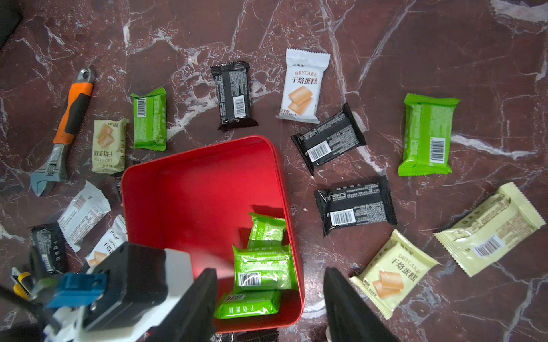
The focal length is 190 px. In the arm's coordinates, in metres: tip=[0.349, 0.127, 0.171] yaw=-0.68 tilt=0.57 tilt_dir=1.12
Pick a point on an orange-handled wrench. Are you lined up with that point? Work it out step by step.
Orange-handled wrench: pixel (68, 124)
Spot straight below the gripper: (287, 223)
Gap right in the picture ~ -0.334 m
Gap up in the picture ~ 0.130 m
Picture right, in the arm's axes = (cos(yaw), sin(yaw)) = (cos(-0.68), sin(-0.68)) = (0.778, -0.629)
Picture up, in the arm's axes = (-sin(yaw), cos(yaw)) = (0.629, 0.778)
Move = gap right * picture right + gap up * picture up = -0.334 * (0.778, -0.629) + 0.130 * (0.629, 0.778) = (-0.178, 0.311) m
Goal = tip + move = (0.349, 0.127) + (-0.178, 0.311) = (0.171, 0.438) m
Distance to move = sqrt((-0.178)**2 + 0.311**2) = 0.358 m
Lined up (within 0.02 m)? 0.358 >= 0.02, so no
